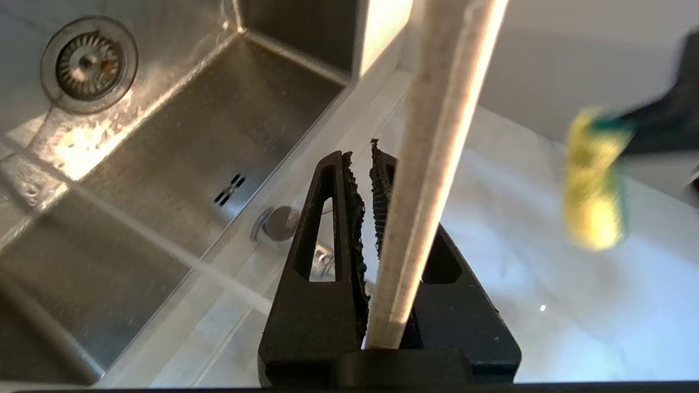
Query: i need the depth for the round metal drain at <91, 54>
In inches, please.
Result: The camera is 17.1 in from the round metal drain at <91, 54>.
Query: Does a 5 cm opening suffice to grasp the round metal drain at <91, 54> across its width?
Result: nope
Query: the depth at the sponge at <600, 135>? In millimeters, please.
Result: It's roughly 215 mm from the lens.
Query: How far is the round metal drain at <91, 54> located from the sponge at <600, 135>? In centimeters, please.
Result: Best guess: 48.3 cm.
